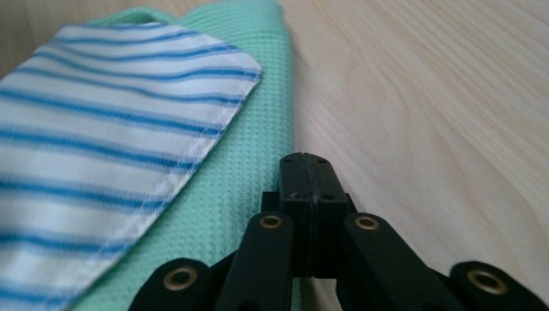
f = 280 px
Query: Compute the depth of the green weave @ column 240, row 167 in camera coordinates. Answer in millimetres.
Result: Close to 96 mm.
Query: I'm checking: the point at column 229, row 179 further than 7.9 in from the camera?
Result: no
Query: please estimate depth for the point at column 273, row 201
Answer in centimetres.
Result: Roughly 8.5 cm from the viewpoint.
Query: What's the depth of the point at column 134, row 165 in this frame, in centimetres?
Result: Somewhere near 9.7 cm.
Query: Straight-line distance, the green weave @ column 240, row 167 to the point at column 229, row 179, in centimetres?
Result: Roughly 0.5 cm in a straight line.
